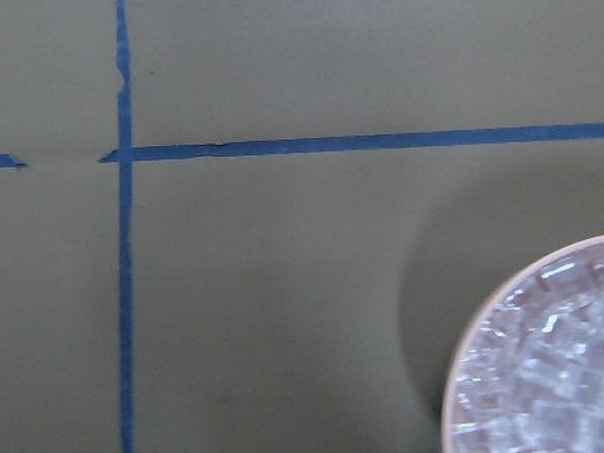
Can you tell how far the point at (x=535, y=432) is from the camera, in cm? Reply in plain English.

The distance between the lens and the point at (x=535, y=432) is 36.4 cm.

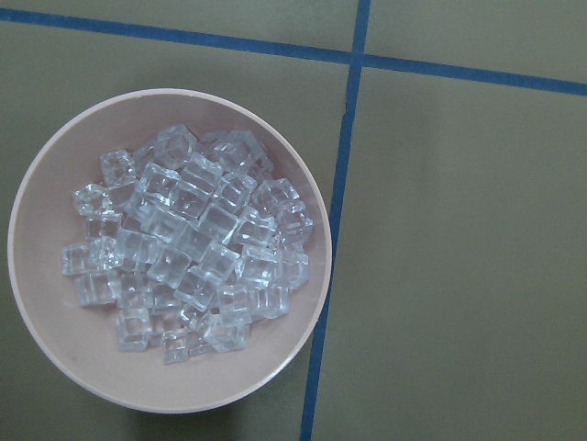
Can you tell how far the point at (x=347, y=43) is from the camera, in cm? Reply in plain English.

The distance between the lens and the point at (x=347, y=43) is 35.1 cm.

